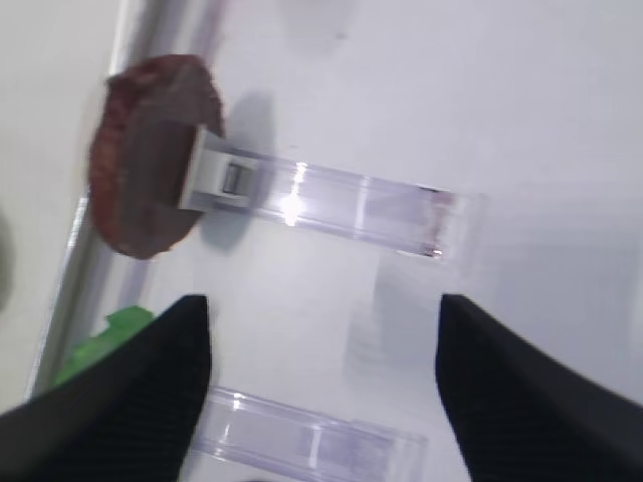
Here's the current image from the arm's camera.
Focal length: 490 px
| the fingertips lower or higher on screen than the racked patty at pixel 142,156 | lower |
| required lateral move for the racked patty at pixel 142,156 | left |
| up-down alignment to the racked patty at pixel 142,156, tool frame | up by 2.3 cm |
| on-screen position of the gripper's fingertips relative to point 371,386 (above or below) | above |
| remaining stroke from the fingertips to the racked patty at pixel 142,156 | 8.3 cm |
